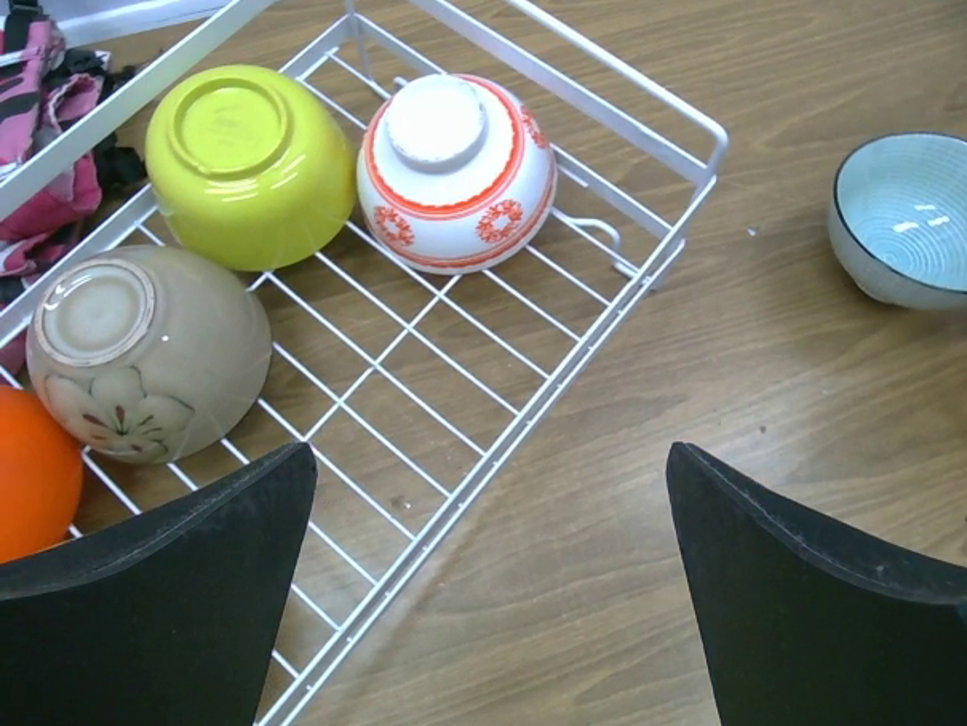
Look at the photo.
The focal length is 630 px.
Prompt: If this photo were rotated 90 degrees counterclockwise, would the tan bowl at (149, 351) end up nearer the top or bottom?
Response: Bottom

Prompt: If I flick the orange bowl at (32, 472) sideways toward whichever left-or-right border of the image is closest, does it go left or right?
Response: Left

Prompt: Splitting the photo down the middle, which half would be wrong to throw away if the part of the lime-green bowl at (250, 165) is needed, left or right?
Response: Left

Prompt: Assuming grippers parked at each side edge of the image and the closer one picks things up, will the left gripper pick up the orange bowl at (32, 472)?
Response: Yes

